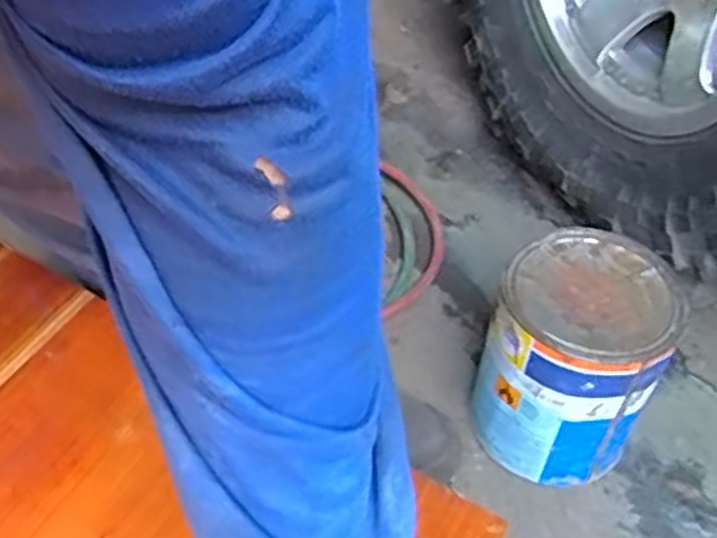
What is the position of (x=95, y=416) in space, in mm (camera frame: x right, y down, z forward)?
(-177, 99, 544)

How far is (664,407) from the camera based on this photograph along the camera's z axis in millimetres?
930

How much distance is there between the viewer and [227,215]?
0.847 ft

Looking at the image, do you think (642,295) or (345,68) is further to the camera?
(642,295)

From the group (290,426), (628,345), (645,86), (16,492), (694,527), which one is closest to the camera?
(290,426)

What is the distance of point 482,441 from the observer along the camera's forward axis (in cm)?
86.5

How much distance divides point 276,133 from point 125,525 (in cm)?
34.0

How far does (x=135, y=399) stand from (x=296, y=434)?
0.984 ft

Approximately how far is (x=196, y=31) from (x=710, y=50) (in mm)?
800

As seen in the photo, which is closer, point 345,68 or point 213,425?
point 345,68

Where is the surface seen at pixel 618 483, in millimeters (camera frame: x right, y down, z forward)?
(266, 220, 847)

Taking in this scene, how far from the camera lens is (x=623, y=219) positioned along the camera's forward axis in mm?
984

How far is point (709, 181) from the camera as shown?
2.865ft

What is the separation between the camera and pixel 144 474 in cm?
52.3

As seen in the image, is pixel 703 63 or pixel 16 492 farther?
pixel 703 63

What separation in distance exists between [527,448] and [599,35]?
523 millimetres

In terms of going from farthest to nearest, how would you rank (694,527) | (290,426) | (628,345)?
(694,527)
(628,345)
(290,426)

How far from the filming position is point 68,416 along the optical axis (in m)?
0.542

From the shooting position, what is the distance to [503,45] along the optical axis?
1147 mm

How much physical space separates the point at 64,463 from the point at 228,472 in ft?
0.856

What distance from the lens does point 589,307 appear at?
0.757 metres

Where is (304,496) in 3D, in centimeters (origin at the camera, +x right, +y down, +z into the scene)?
(-2.0, 8.6, 30.6)

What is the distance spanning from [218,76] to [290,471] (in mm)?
147
